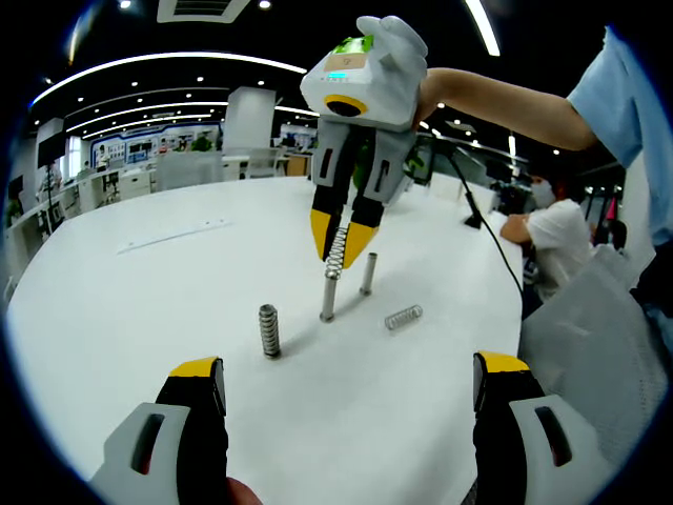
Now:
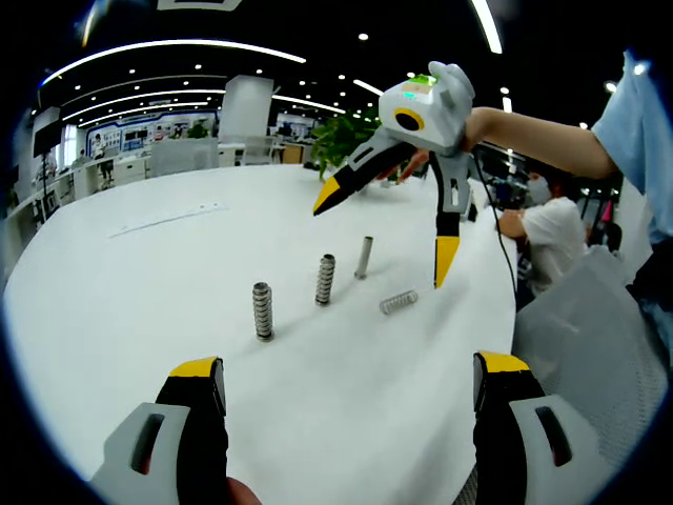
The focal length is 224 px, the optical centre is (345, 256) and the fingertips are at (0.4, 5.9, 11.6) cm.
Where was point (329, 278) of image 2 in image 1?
[334, 293]
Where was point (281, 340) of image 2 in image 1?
[288, 358]
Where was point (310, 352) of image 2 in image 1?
[316, 370]
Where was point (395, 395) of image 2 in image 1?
[400, 409]
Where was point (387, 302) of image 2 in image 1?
[392, 317]
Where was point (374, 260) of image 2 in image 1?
[379, 276]
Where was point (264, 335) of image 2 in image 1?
[271, 353]
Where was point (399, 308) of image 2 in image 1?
[404, 323]
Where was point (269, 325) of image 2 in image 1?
[276, 345]
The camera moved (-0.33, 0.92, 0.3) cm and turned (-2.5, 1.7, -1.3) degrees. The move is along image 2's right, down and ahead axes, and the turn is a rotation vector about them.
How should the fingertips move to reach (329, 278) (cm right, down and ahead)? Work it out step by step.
Match in image 1: (334, 293)
Lens distortion: small
Without the rotation = (334, 293) rotated by (2.5, -1.7, 1.3) degrees = (327, 283)
Parallax in y = 283 - 278 = 5 px, too small to triangulate
Depth by eye: about 22.7 cm
Right of the camera = (x - centre x) * depth / focal length = (329 - 345) * 22.7 / 224 = -1.6 cm
Down from the camera = (y - centre y) * depth / focal length = (278 - 256) * 22.7 / 224 = 2.2 cm
Offset = (right, down, depth) - fingertips = (-1.6, 2.2, 22.7) - (0.4, 5.9, 11.6) = (-2.0, -3.7, 11.1) cm
If I closed now, would that point be between the fingertips? no
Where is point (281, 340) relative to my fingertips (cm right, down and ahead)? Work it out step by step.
Match in image 1: (288, 358)
Lens distortion: small
Without the rotation = (288, 358) rotated by (2.5, -1.7, 1.3) degrees = (280, 346)
Parallax in y = 346 - 340 = 6 px, too small to triangulate
Depth by eye: about 18.8 cm
Right of the camera: about -5.9 cm
Down from the camera: about 7.7 cm
Offset = (right, down, depth) - fingertips = (-5.9, 7.7, 18.8) - (0.4, 5.9, 11.6) = (-6.3, 1.8, 7.2) cm
If I closed now, would that point be between the fingertips? no
